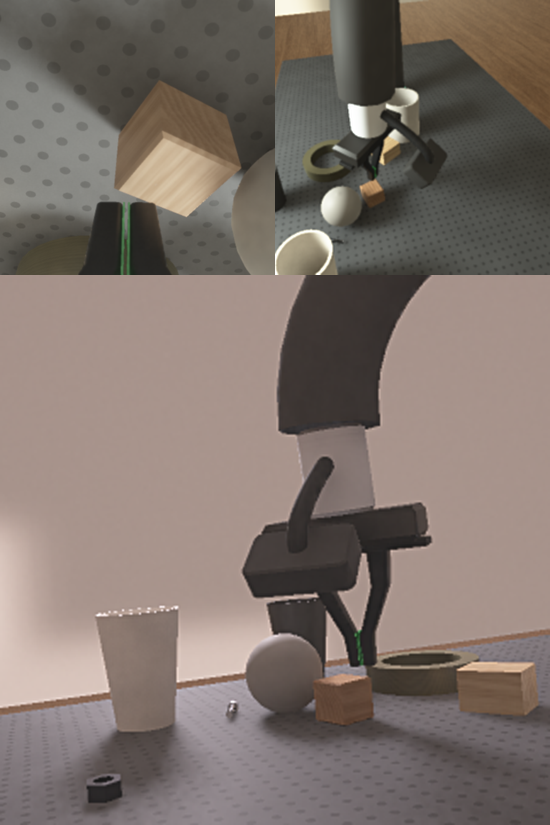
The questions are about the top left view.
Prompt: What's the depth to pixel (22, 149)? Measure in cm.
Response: 16 cm

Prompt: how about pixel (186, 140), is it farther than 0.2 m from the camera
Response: no

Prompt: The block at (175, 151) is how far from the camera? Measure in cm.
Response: 12 cm

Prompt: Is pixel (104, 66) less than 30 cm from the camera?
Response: yes

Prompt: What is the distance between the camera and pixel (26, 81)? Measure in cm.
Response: 14 cm

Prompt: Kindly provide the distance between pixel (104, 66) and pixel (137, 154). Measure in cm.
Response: 4 cm

